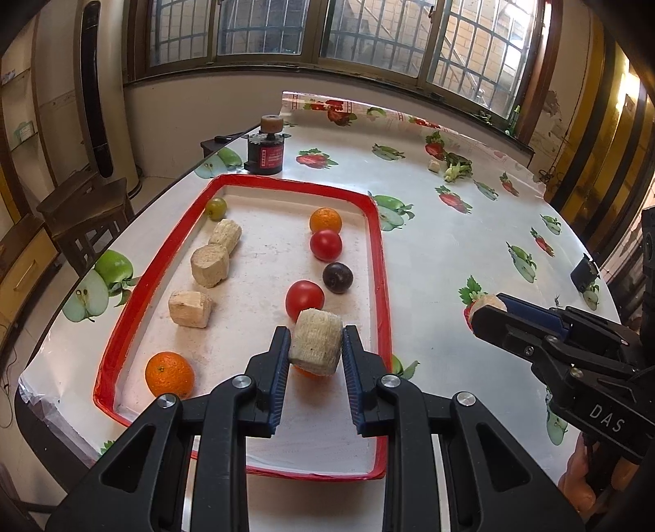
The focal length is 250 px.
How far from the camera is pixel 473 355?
0.205 metres

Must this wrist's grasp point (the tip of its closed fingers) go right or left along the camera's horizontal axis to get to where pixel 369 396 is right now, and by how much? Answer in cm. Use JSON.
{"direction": "right", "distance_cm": 1.9}

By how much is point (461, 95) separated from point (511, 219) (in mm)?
1111

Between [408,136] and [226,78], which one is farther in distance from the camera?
[226,78]

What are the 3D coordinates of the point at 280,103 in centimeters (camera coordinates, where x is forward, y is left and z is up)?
(120.1, 19.6, 93.6)

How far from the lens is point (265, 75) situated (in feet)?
3.563

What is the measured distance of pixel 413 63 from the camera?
1.011 m

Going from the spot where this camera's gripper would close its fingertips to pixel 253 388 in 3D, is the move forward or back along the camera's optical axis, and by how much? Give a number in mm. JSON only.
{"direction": "back", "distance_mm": 53}

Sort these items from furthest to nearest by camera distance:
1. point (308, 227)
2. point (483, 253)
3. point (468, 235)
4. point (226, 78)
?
point (226, 78), point (468, 235), point (483, 253), point (308, 227)

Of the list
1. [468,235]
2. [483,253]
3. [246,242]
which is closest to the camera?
[246,242]

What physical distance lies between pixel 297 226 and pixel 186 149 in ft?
5.623

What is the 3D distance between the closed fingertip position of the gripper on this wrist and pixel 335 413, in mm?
79

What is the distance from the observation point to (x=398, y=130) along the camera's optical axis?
55.9cm

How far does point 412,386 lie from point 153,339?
7.79 inches

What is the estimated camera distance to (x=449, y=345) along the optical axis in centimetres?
21.2

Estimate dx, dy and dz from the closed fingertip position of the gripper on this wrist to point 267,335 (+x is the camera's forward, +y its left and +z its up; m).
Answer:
(0.067, 0.038, -0.020)

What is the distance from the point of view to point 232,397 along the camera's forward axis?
0.071 metres

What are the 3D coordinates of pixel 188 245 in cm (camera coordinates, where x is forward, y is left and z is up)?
(24.7, 13.6, 2.5)

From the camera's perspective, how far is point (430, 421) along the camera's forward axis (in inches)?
2.52

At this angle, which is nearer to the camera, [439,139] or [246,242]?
[246,242]

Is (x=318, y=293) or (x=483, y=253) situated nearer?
(x=318, y=293)

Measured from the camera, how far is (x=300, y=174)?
15.18 inches

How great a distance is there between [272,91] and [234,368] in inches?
57.60

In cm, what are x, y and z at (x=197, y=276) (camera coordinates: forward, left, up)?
(20.9, 10.5, -0.7)

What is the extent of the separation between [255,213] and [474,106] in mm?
1480

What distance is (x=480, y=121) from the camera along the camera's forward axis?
978 millimetres

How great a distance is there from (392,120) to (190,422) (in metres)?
0.689
